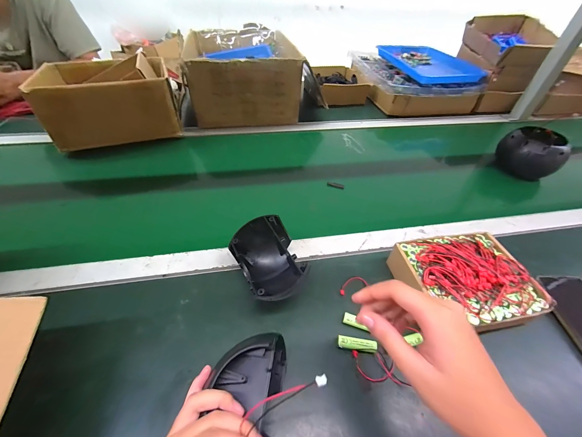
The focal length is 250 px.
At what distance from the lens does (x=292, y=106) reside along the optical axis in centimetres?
72.9

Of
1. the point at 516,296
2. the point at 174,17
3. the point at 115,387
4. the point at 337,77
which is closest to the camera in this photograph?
the point at 115,387

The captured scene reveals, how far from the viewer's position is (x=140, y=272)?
15.71 inches

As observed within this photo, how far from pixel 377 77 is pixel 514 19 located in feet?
1.681

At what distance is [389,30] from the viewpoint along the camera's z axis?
6.304 ft

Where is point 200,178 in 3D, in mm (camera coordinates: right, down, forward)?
(-271, -119, 760)

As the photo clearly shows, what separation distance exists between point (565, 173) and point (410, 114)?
997 millimetres

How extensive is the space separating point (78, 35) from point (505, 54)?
1.436 meters

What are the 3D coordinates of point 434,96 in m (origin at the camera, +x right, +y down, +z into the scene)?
(0.450, -0.381, 0.795)

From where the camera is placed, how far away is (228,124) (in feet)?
2.442

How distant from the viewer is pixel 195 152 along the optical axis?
73.5cm

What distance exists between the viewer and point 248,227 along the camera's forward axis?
0.400 metres

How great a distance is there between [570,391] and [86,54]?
4.980 feet

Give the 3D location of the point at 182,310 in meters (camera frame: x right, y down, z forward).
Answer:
(-0.157, 0.132, 0.367)

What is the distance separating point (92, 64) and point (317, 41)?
5.818 feet

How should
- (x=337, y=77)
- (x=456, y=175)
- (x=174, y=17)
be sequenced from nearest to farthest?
(x=456, y=175), (x=337, y=77), (x=174, y=17)

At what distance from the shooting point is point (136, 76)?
23.10 inches

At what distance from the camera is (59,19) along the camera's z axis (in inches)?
34.42

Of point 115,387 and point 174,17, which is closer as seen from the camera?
point 115,387

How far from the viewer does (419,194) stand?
0.807 metres

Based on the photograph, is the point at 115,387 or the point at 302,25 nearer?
the point at 115,387

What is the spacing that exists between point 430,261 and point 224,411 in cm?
30.9

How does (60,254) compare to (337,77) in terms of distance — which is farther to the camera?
(337,77)
